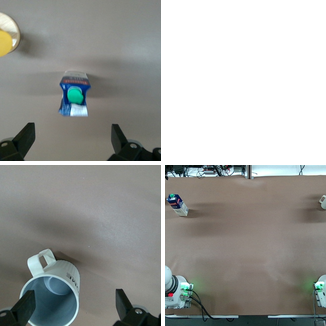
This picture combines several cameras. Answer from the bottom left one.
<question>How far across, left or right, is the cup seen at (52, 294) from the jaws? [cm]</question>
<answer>Approximately 5.1 cm to the left.</answer>
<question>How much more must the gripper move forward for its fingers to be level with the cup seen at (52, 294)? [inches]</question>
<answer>3.8 in or so.</answer>
